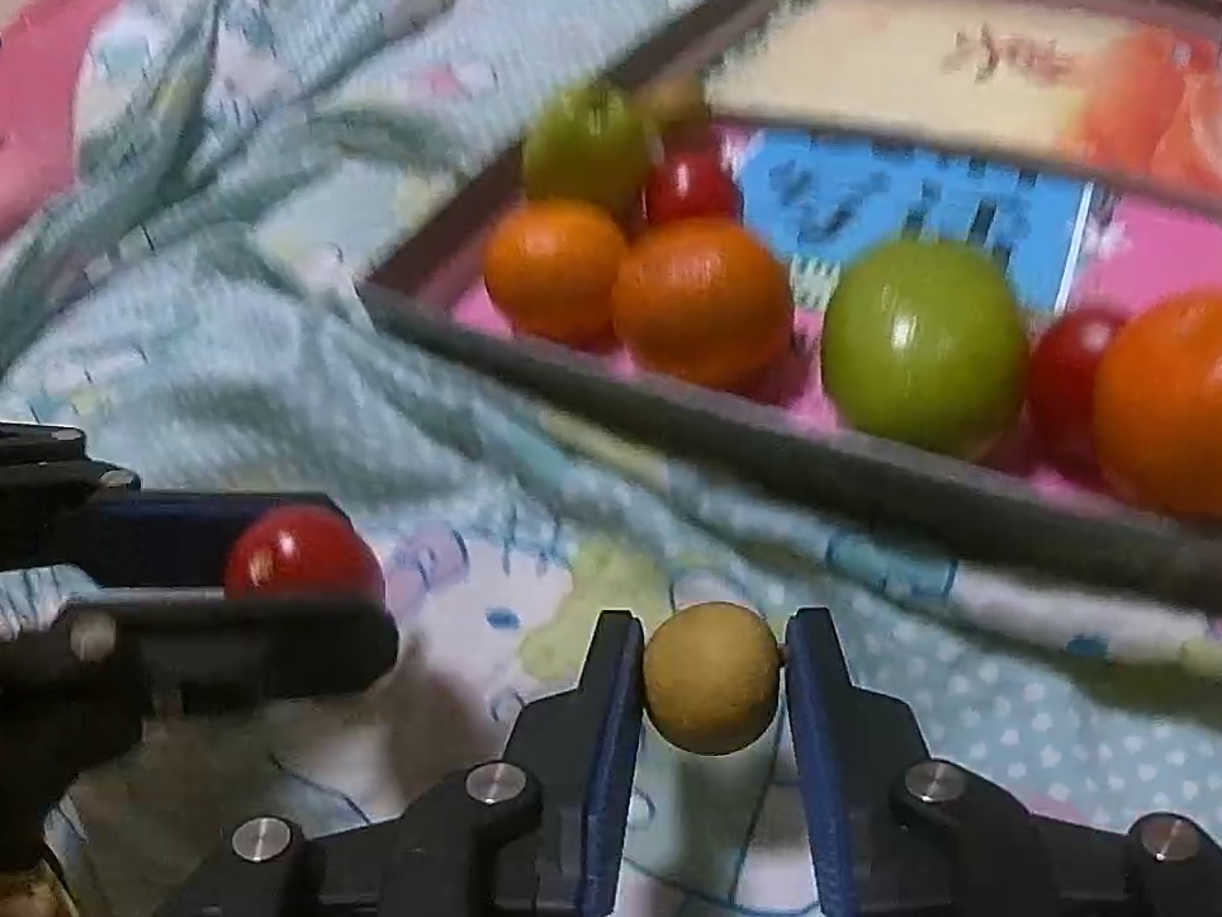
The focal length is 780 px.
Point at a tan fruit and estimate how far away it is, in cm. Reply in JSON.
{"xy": [710, 677], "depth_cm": 10.5}
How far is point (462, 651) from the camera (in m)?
0.155
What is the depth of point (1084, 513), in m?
0.114
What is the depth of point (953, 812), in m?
0.071
